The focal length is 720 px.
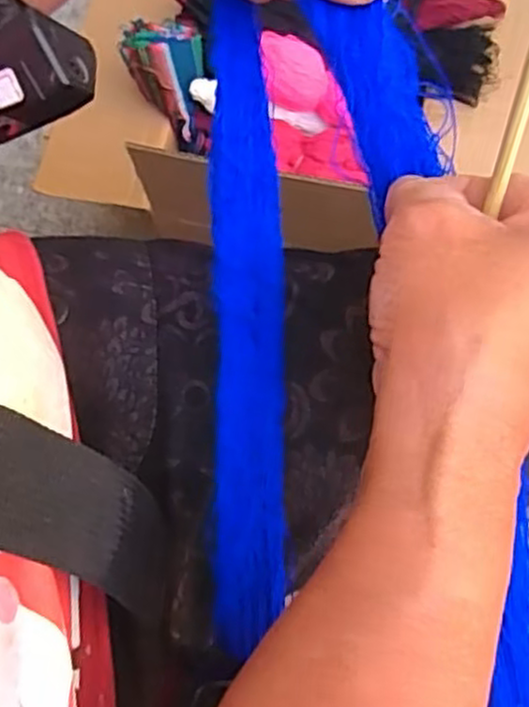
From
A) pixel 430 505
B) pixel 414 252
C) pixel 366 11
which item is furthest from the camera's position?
pixel 366 11

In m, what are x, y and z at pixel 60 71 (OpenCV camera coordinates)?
(-0.074, -0.103, 0.269)

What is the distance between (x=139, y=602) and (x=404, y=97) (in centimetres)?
22.4

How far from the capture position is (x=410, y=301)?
0.190 m

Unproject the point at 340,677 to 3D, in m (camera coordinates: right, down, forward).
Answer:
(0.018, 0.074, 0.163)

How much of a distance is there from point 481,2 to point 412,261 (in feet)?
1.547

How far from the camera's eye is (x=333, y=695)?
0.163 m

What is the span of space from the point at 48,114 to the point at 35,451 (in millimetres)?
160

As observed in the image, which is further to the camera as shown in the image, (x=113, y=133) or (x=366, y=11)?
(x=113, y=133)

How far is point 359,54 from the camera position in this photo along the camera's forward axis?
0.259 meters

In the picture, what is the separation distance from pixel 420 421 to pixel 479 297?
36 mm

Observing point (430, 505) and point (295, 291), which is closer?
point (430, 505)

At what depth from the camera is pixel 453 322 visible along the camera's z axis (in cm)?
18.1

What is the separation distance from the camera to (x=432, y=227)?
7.79 inches

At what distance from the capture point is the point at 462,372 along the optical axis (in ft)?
0.576

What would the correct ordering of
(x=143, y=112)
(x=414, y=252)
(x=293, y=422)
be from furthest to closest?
(x=143, y=112)
(x=293, y=422)
(x=414, y=252)

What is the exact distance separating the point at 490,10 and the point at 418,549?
53.5cm

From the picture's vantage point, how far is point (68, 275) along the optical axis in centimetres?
31.9

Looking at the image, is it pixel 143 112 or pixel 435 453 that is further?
pixel 143 112

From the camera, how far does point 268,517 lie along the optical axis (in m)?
0.267

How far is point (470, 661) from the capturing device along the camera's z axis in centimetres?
16.3

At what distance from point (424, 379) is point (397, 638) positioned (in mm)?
62

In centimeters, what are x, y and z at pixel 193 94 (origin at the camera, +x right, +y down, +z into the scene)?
(-5.4, -20.2, 56.5)
